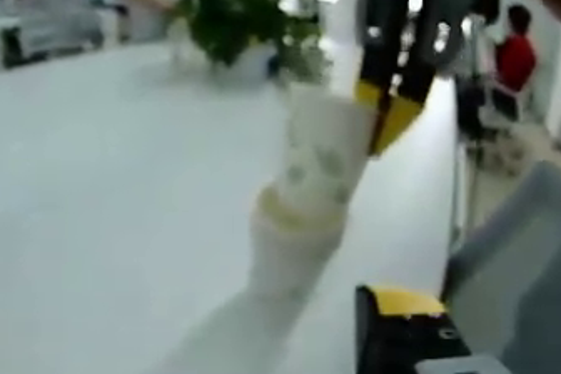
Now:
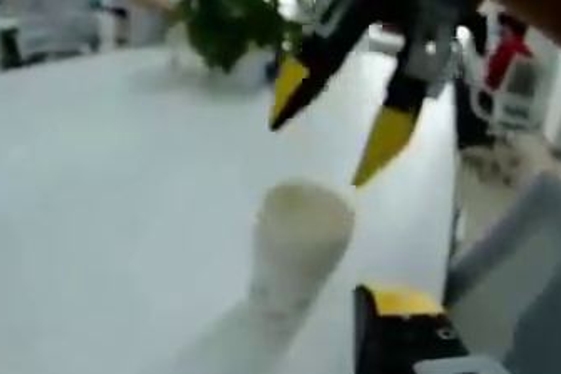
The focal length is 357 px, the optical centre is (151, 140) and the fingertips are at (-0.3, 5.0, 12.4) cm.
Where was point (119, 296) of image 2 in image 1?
[122, 288]
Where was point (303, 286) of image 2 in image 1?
[301, 273]
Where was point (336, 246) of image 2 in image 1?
[334, 235]
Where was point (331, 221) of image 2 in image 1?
[328, 209]
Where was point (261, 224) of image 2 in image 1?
[260, 213]
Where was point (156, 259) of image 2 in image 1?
[158, 252]
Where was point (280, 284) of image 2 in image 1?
[279, 272]
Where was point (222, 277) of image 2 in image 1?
[223, 270]
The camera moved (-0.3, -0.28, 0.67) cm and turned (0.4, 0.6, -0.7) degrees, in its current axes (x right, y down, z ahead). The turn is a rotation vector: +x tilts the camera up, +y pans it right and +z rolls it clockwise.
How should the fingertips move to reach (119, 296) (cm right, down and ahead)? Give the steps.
In image 1: (122, 288)
Lens distortion: too large to triangulate
Estimated depth ~ 30.1 cm
Right of the camera ~ -2.9 cm
Down from the camera ~ 14.1 cm
From the fingertips = (right, down, depth) - fingertips = (-2.9, 14.1, 30.1) - (-0.3, 5.0, 12.4) = (-2.6, 9.1, 17.7) cm
Between the fingers? no
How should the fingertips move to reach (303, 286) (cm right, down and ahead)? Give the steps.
In image 1: (301, 273)
Lens distortion: too large to triangulate
Estimated depth ~ 22.1 cm
Right of the camera ~ 10.7 cm
Down from the camera ~ 10.3 cm
From the fingertips = (right, down, depth) - fingertips = (10.7, 10.3, 22.1) - (-0.3, 5.0, 12.4) = (11.0, 5.3, 9.7) cm
Between the fingers? no
